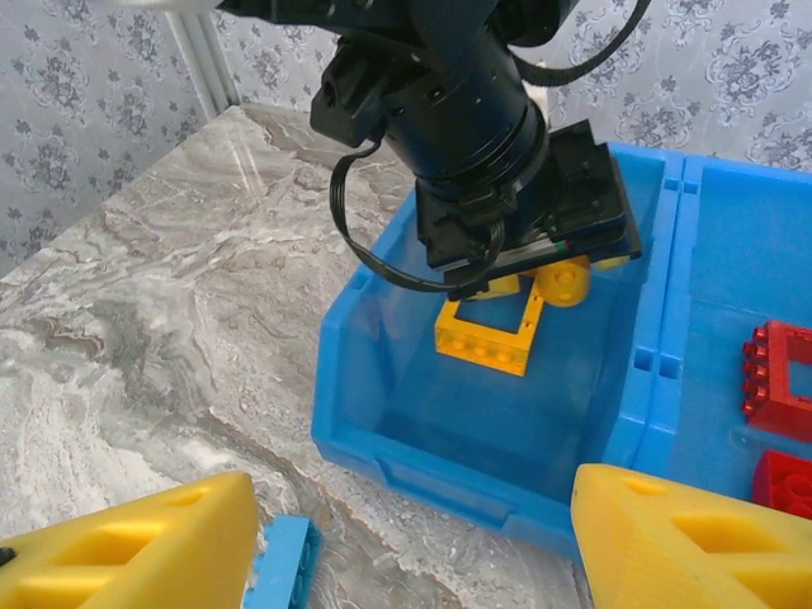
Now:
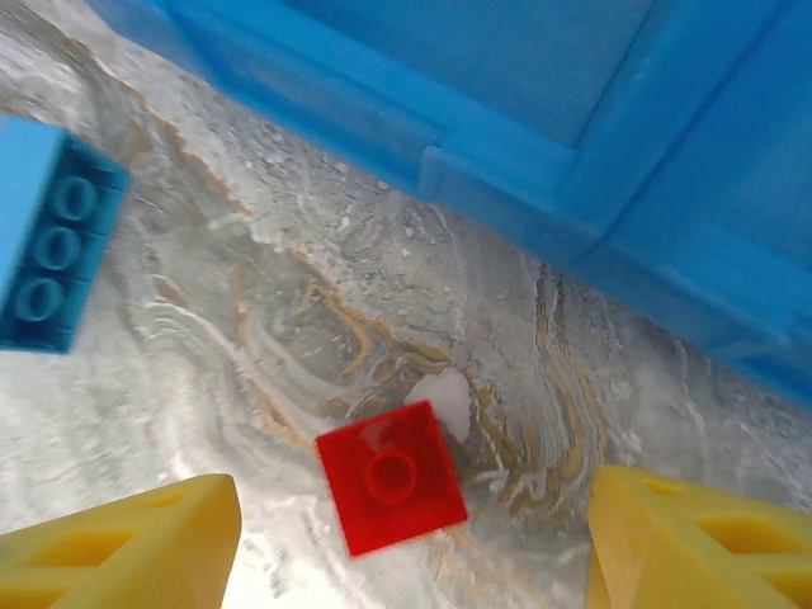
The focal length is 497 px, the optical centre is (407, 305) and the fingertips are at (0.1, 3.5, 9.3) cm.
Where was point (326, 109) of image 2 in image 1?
[451, 495]
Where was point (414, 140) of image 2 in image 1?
[500, 509]
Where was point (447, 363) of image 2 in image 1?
out of view
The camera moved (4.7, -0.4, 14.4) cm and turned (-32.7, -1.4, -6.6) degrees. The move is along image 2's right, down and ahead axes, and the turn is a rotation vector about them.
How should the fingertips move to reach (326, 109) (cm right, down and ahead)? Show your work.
Same point in image 1: (451, 495)
Lens distortion: small
Corrected for the turn = (451, 495) rotated by (32.7, 1.4, 6.6) degrees = (456, 206)
Shift in x = 456 - 326 = 130 px
Pixels from centre = 456 - 407 = 49 px
Depth = (focal length * move right - pixels from centre * move ahead) / shift = (497 * 4.7 - 49 * 14.4) / 130 = (2335.9 - 705.6) / 130 = 1630.3 / 130 = 12.5 cm
Right of the camera = (x - centre x) * depth / focal length = (326 - 407) * 12.5 / 497 = -2.0 cm
Down from the camera = (y - centre y) * depth / focal length = (109 - 305) * 12.5 / 497 = -4.9 cm
Offset = (right, down, depth) - fingertips = (-2.0, -4.9, 12.5) - (0.1, 3.5, 9.3) = (-2.1, -8.4, 3.2) cm
Between the fingers? no
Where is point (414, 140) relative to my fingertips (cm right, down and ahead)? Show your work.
Same point in image 1: (500, 509)
Lens distortion: small
Corrected for the turn = (500, 509) rotated by (32.7, 1.4, 6.6) degrees = (500, 224)
Shift in x = 500 - 414 = 86 px
Pixels from centre = 500 - 407 = 93 px
Depth = (focal length * move right - pixels from centre * move ahead) / shift = (497 * 4.7 - 93 * 14.4) / 86 = (2335.9 - 1339.2) / 86 = 996.7 / 86 = 11.6 cm
Right of the camera = (x - centre x) * depth / focal length = (414 - 407) * 11.6 / 497 = 0.2 cm
Down from the camera = (y - centre y) * depth / focal length = (140 - 305) * 11.6 / 497 = -3.9 cm
Offset = (right, down, depth) - fingertips = (0.2, -3.9, 11.6) - (0.1, 3.5, 9.3) = (0.1, -7.4, 2.3) cm
Between the fingers? no
